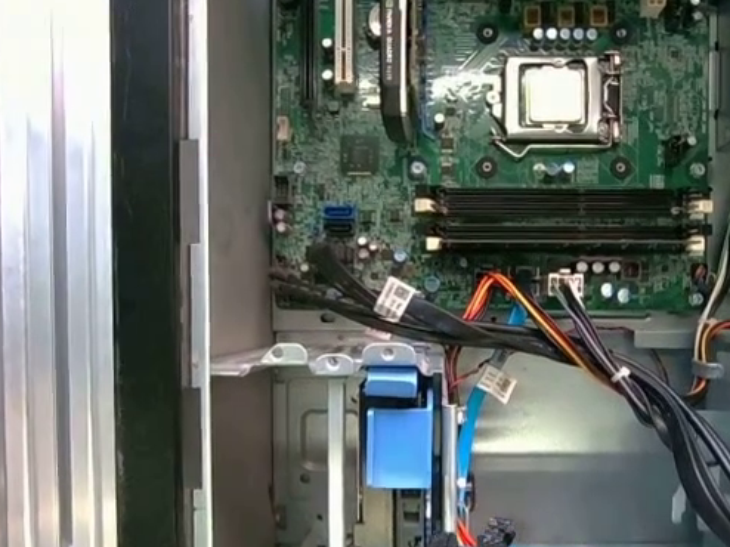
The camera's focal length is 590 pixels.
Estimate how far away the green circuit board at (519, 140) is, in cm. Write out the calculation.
True size ≈ 24.5 cm
Edges: (274, 140), (708, 140)
Size in the image = 708 - 274 = 434 px
Distance from the camera = focal length * true size / size in the image = 590 * 24.5 / 434 = 33.3 cm
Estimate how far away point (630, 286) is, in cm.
32.8
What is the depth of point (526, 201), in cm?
32.1
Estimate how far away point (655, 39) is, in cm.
32.6
